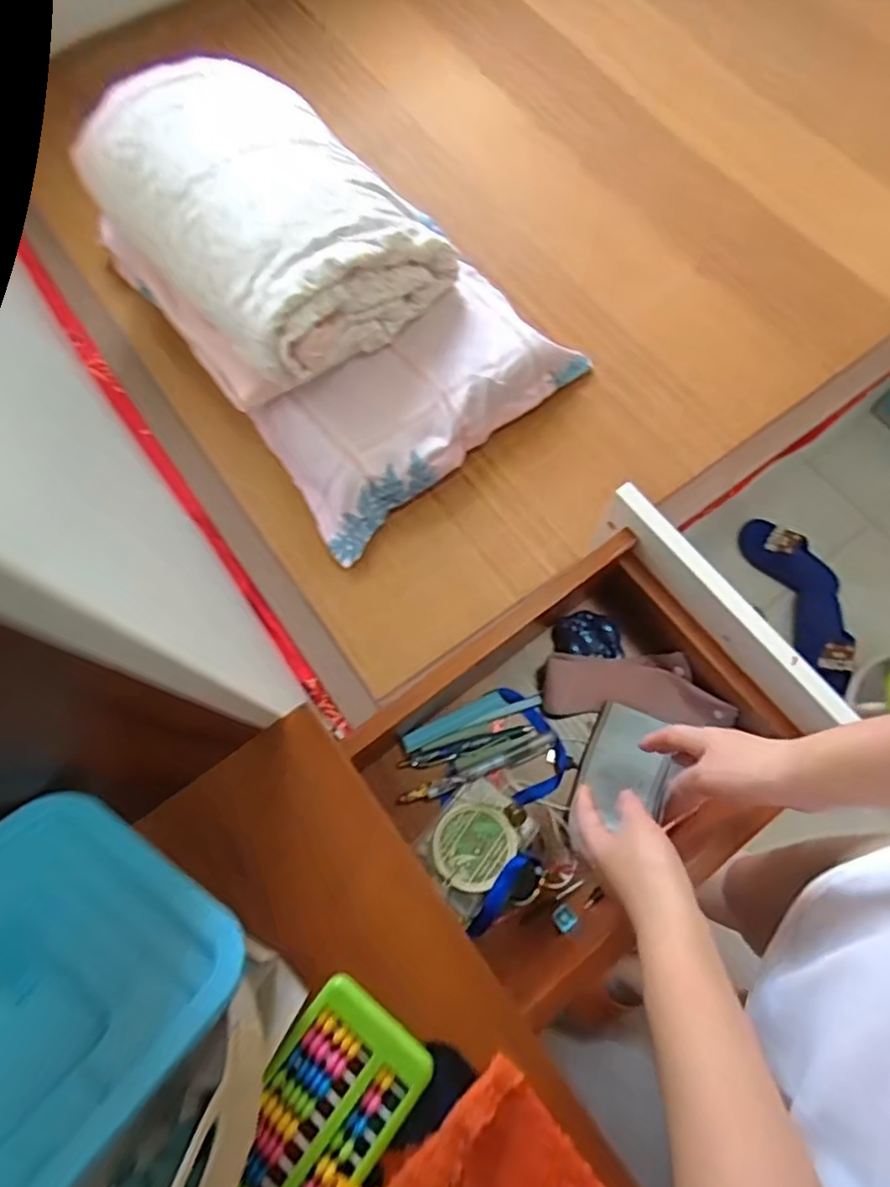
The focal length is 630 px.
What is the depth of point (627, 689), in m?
0.641
